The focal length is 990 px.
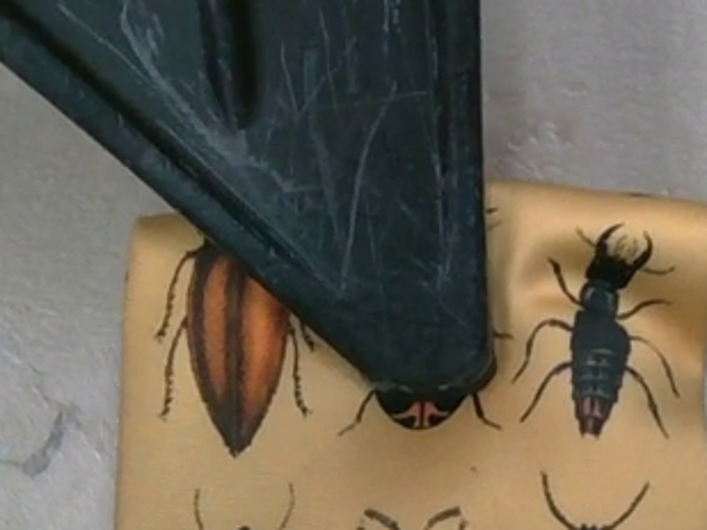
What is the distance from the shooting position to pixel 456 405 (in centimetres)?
10.0

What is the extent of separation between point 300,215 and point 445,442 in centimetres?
2.7

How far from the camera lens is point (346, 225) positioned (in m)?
0.098

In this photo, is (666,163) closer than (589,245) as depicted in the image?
No

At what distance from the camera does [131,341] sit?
0.348 ft

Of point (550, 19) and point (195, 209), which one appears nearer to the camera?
point (195, 209)

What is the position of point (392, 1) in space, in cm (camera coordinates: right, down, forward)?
(0.4, -2.4, 9.5)

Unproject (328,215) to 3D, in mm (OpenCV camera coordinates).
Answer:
(-2, -5, 98)

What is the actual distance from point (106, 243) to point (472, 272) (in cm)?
9.3

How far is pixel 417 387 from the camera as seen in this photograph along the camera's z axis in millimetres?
100

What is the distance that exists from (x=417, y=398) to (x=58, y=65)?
46mm

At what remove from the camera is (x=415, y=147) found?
0.317 ft

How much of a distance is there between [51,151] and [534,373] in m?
0.110

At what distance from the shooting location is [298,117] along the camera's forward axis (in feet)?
0.318

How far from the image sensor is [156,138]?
0.323 ft

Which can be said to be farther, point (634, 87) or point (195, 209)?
point (634, 87)

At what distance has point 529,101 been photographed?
0.171m

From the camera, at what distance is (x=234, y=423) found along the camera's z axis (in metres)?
0.102

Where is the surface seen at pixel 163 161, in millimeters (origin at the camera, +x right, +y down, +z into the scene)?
(-18, -10, 99)

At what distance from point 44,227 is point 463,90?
0.103 meters
